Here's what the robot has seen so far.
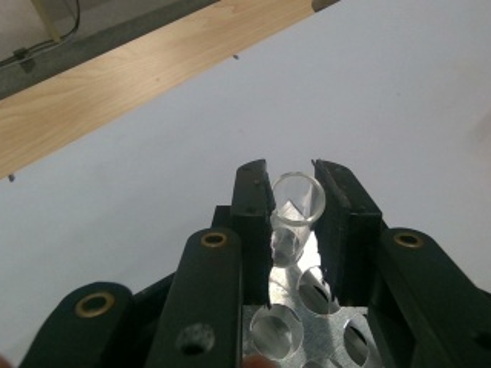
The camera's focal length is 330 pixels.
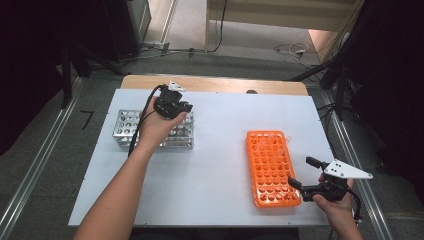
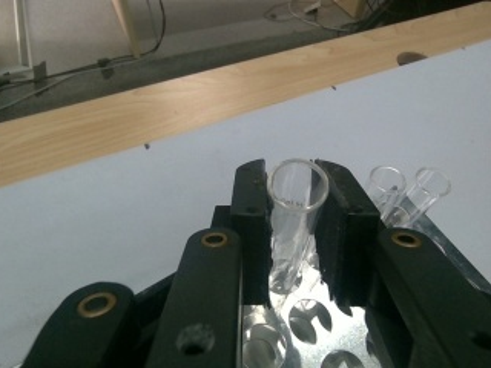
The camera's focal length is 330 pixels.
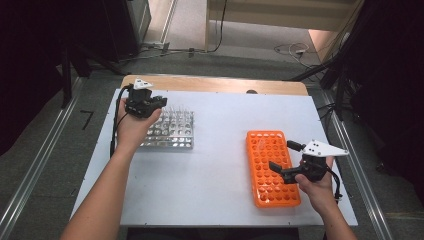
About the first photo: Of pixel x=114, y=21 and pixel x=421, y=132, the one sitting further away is pixel x=114, y=21.
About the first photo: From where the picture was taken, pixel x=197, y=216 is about 22.4 centimeters away.
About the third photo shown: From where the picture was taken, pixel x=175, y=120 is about 34.3 centimeters away.
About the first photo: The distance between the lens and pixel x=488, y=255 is 20.7 centimeters.
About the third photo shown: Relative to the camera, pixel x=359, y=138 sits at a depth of 31.0 centimeters.
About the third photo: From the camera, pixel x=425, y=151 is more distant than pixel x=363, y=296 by 21.7 centimeters.
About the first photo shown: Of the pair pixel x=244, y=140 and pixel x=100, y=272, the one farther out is pixel x=244, y=140.
